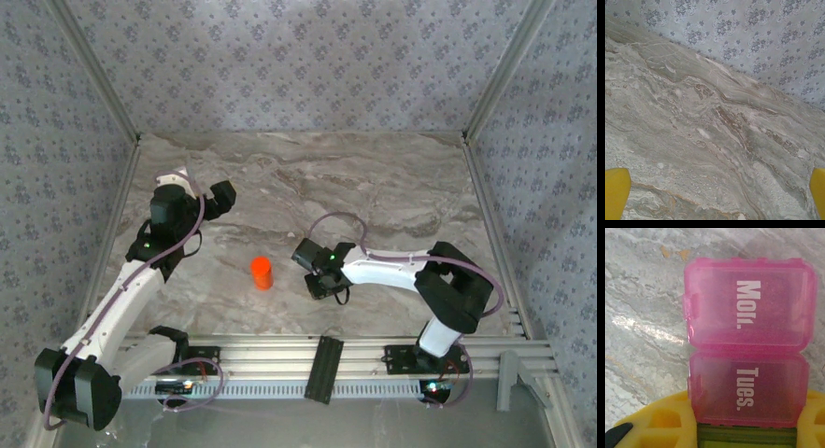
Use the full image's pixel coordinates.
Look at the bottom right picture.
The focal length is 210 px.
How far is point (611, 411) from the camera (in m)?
0.101
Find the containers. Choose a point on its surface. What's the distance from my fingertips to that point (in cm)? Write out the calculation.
Where the fingertips would meet: pixel (746, 399), depth: about 9.3 cm
Containers: pixel (750, 306), depth: about 6.3 cm
Forward = object depth - fingertip depth = 6.3 - 9.3 = -3.0 cm
Right of the fingertips: about 0.1 cm
Down from the fingertips: about -3.9 cm
Distance = sqrt(forward^2 + right^2 + down^2) = sqrt((-3.0)^2 + 0.1^2 + (-3.9)^2) = 4.9 cm
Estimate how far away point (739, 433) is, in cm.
7.2
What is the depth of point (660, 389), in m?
0.097
